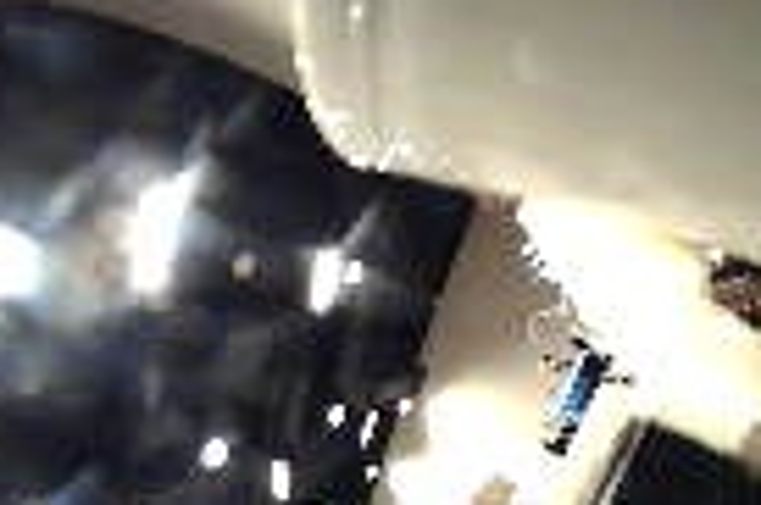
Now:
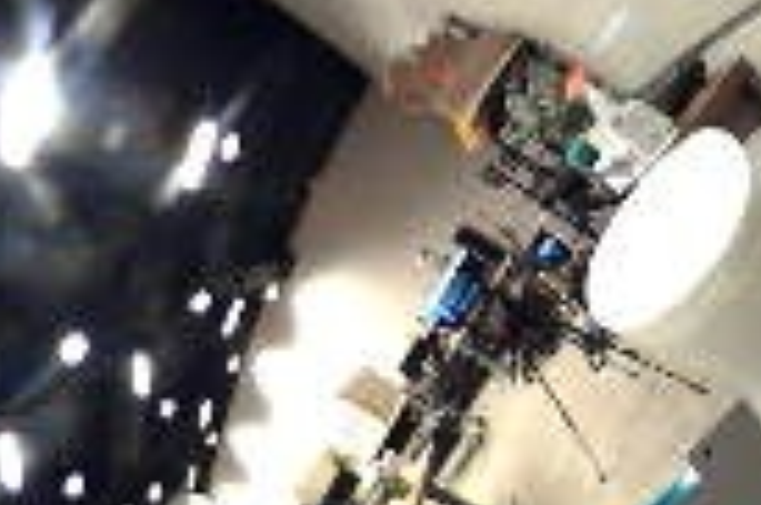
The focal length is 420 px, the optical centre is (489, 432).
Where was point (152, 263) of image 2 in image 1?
[289, 376]
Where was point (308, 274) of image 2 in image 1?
[440, 385]
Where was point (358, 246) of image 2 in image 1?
[488, 358]
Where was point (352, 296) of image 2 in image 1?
[483, 407]
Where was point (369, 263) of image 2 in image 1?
[498, 374]
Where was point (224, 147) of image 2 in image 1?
[351, 271]
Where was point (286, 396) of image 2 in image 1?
[420, 504]
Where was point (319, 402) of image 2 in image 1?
out of view
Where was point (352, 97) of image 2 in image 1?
[464, 219]
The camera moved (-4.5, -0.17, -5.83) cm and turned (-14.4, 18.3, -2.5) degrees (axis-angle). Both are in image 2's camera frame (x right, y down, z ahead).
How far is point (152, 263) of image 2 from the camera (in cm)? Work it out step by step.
Same point in image 1: (289, 376)
Lens distortion: too large to triangulate
Estimated depth: about 349.1 cm
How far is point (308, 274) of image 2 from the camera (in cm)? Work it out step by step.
Same point in image 1: (440, 385)
Lens distortion: too large to triangulate
Estimated depth: about 599.9 cm
